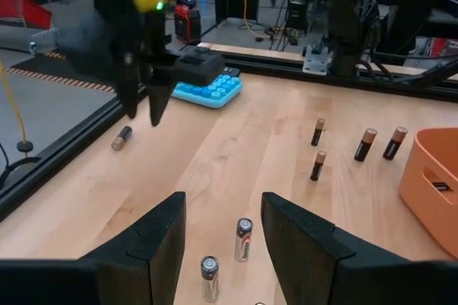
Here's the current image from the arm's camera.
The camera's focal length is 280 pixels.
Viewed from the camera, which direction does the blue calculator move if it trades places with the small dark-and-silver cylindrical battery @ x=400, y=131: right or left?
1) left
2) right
2) right
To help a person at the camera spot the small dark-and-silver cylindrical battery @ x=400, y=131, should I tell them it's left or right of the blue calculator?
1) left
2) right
2) right
